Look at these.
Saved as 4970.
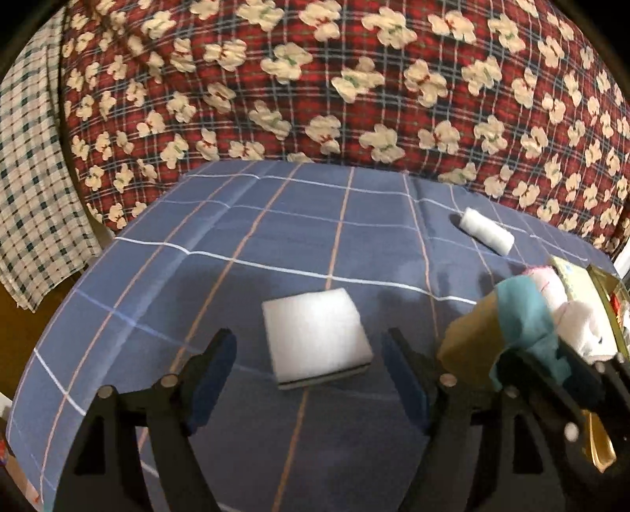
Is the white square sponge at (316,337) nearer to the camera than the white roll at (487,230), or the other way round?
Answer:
Of the white roll at (487,230) and the white square sponge at (316,337), the one in front from the camera's view is the white square sponge.
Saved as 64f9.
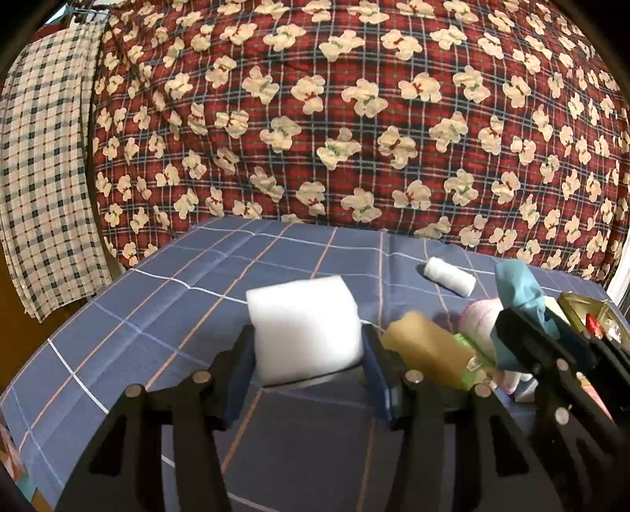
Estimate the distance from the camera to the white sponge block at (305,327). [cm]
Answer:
Seen from the camera, the white sponge block at (305,327) lies at a depth of 11 cm.
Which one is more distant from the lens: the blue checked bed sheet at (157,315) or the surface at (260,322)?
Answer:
Depth comparison of the blue checked bed sheet at (157,315) and the surface at (260,322): the farther is the blue checked bed sheet at (157,315).
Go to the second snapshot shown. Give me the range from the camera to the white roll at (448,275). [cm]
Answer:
The depth of the white roll at (448,275) is 30 cm.
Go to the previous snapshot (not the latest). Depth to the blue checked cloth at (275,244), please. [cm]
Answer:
The blue checked cloth at (275,244) sits 23 cm from the camera.
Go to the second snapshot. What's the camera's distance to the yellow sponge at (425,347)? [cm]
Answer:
The yellow sponge at (425,347) appears at a camera distance of 14 cm.
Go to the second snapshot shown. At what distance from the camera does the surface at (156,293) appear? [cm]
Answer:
The range from the camera to the surface at (156,293) is 26 cm.
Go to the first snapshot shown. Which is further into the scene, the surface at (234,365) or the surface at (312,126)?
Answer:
Between the surface at (234,365) and the surface at (312,126), the more distant from the lens is the surface at (312,126).
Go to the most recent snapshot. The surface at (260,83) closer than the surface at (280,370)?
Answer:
No
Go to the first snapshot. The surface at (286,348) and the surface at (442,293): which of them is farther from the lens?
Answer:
Checking the surface at (286,348) against the surface at (442,293), the farther from the camera turns out to be the surface at (442,293).
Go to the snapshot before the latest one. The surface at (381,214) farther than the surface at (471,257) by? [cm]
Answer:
Compared with the surface at (471,257), the surface at (381,214) is farther from the lens by 5 cm.
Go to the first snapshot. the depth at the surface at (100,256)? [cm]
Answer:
The depth of the surface at (100,256) is 21 cm.
